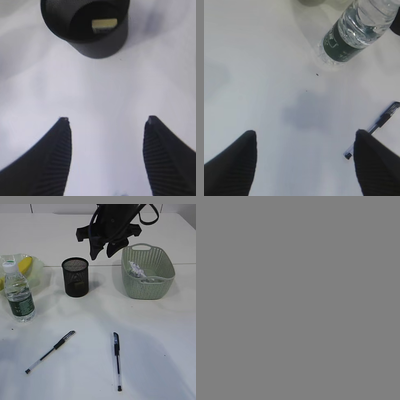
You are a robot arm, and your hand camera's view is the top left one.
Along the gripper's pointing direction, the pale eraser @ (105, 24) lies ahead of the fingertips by 18.0 cm.
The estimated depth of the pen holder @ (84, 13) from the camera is 30.6 cm.
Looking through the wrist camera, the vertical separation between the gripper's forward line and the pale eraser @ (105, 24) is 1.4 cm up.
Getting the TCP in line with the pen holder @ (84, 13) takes 2.4 cm left and 2.1 cm up.
